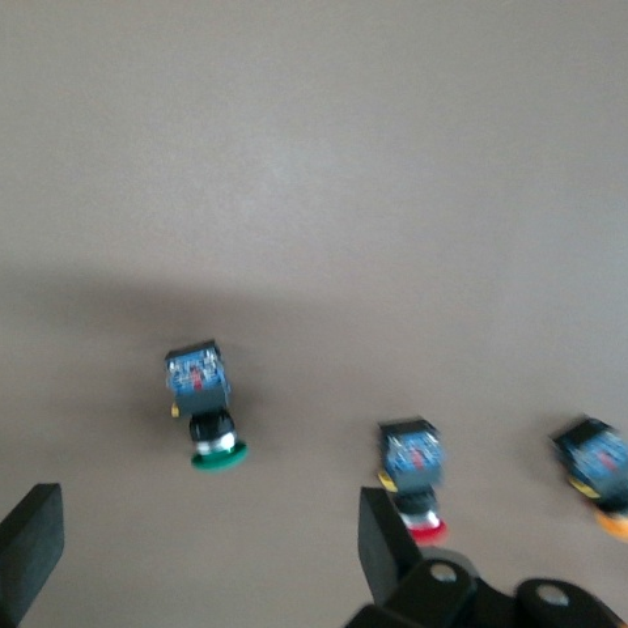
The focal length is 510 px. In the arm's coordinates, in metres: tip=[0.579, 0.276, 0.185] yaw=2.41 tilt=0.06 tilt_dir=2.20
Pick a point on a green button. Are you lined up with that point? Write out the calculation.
Green button: pixel (203, 406)
Going straight down, the gripper lands at: (216, 379)
Gap right in the picture: about -0.009 m
Gap up in the picture: about -0.017 m
Picture right, in the arm's axes = (cos(yaw), sin(yaw)) = (cos(2.41), sin(2.41)) = (-0.744, 0.668)
Picture up, in the arm's axes = (-sin(yaw), cos(yaw)) = (-0.668, -0.744)
Move = gap right * picture right + gap up * picture up = -0.009 * (-0.744, 0.668) + (-0.017) * (-0.668, -0.744) = (0.018, 0.007) m
Target = tip + move = (0.579, 0.276) + (0.018, 0.007) = (0.597, 0.283) m
Distance to move = sqrt(0.018^2 + 0.007^2) = 0.019 m
Lined up (within 0.02 m)? 0.019 < 0.02, so yes
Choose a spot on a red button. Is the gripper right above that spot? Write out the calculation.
Red button: pixel (412, 478)
Going straight down, the gripper lands at: (216, 379)
Gap right in the picture: about 0.129 m
Gap up in the picture: about -0.072 m
Picture right, in the arm's axes = (cos(yaw), sin(yaw)) = (cos(2.41), sin(2.41)) = (-0.744, 0.668)
Picture up, in the arm's axes = (-sin(yaw), cos(yaw)) = (-0.668, -0.744)
Move = gap right * picture right + gap up * picture up = 0.129 * (-0.744, 0.668) + (-0.072) * (-0.668, -0.744) = (-0.048, 0.140) m
Target = tip + move = (0.579, 0.276) + (-0.048, 0.140) = (0.531, 0.416) m
Distance to move = sqrt((-0.048)^2 + 0.140^2) = 0.148 m
Lined up (within 0.02 m)? 0.148 >= 0.02, so no
